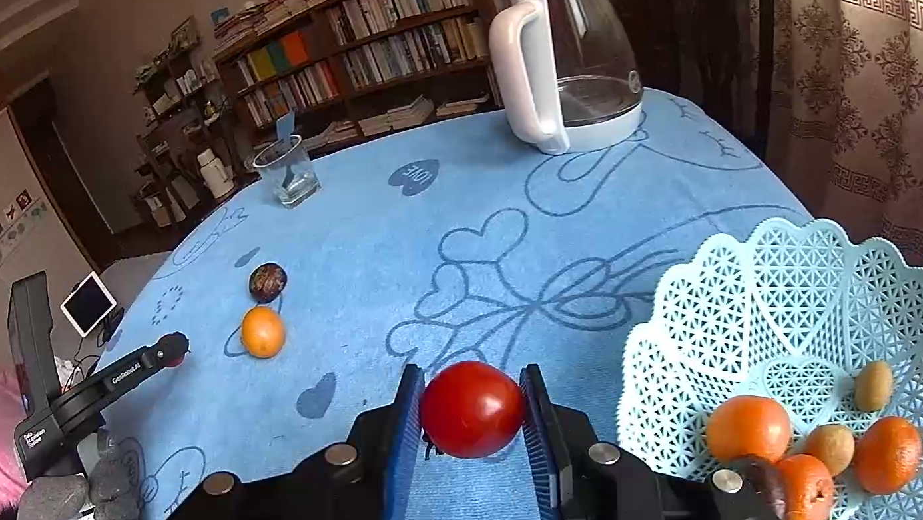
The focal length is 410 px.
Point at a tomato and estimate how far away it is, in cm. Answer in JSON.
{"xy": [471, 405], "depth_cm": 10.3}
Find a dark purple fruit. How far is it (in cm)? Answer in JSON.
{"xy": [267, 281], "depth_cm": 34.5}
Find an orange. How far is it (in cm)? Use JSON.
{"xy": [748, 423], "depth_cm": 13.3}
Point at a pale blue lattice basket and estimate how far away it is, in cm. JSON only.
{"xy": [781, 315], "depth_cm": 18.3}
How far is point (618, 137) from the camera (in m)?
0.386
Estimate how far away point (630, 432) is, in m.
0.135
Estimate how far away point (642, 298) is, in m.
0.241
